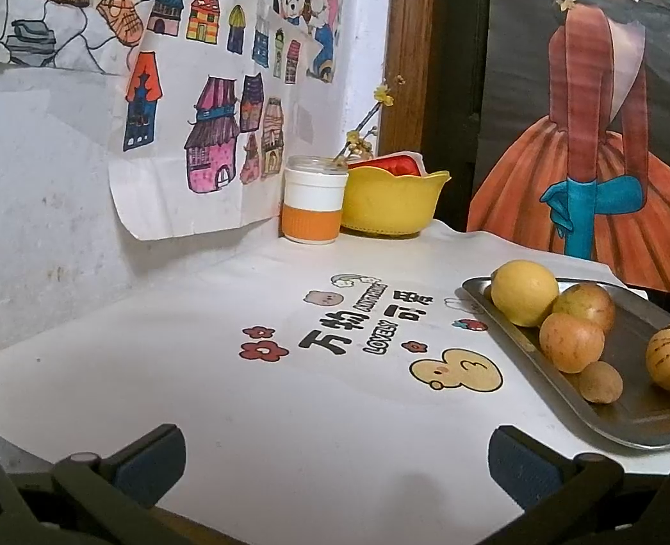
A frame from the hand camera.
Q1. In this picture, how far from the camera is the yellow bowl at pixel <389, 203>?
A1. Close to 663 millimetres.

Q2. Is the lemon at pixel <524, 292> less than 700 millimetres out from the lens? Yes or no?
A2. Yes

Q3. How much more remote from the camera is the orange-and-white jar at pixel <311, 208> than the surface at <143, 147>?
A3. Just about 253 millimetres.

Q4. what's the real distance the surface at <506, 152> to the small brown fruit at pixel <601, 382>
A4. Roughly 841 millimetres in a straight line.

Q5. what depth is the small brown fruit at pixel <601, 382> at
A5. I'd estimate 257 millimetres.

